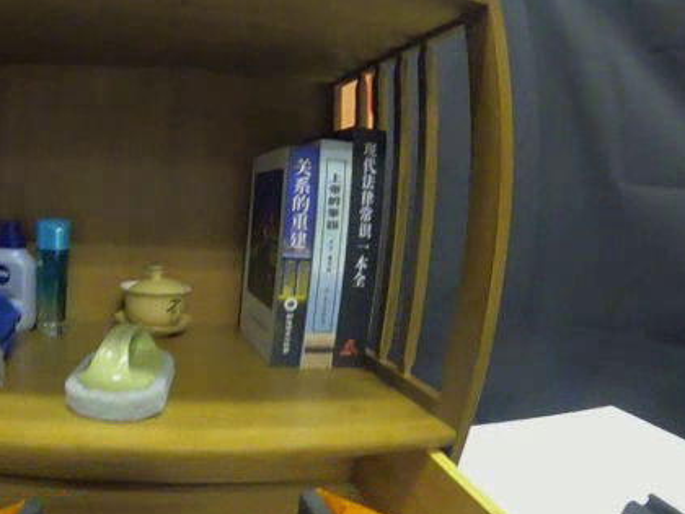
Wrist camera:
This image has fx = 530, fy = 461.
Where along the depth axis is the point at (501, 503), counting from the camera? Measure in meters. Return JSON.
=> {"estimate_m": 0.511}
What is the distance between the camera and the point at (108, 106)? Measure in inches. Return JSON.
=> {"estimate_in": 23.3}
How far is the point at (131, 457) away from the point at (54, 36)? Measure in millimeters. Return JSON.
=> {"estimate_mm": 478}
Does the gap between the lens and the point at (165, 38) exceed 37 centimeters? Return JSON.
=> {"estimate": true}
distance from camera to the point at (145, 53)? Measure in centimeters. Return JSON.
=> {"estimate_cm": 54.7}
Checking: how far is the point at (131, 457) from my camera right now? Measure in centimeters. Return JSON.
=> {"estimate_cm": 29.9}
